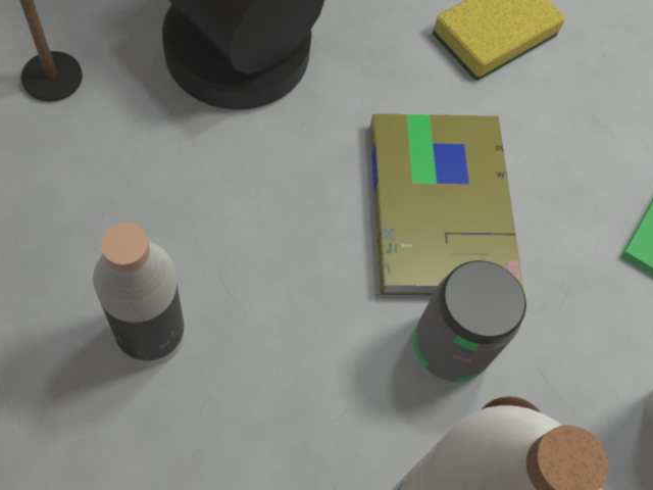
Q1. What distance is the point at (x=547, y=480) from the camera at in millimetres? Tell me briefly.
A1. About 347 mm.

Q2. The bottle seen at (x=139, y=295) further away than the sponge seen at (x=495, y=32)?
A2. No.

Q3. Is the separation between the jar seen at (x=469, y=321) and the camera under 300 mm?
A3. No.

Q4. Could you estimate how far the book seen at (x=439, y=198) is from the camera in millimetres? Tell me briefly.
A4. About 738 mm from the camera.

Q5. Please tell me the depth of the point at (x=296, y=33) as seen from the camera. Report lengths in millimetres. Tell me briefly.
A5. Its depth is about 744 mm.

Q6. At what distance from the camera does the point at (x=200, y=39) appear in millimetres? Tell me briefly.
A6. About 758 mm.

